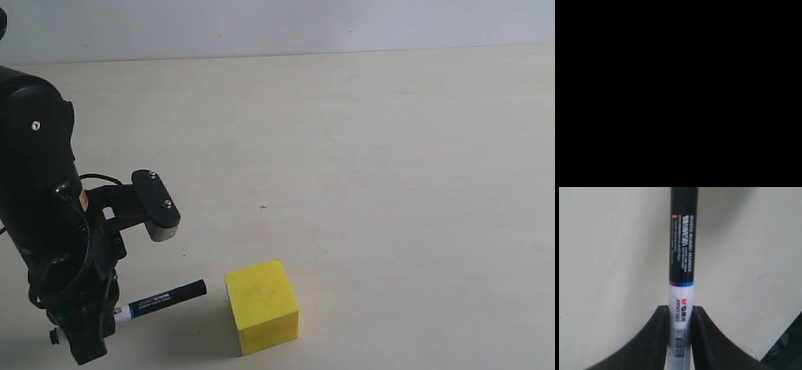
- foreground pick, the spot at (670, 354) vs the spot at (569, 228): the spot at (670, 354)
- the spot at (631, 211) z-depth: 5.5 in
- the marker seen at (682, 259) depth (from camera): 3.7 in
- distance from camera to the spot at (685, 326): 4.1 in
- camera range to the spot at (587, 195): 5.2 in
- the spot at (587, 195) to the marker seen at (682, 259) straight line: 3.5 in
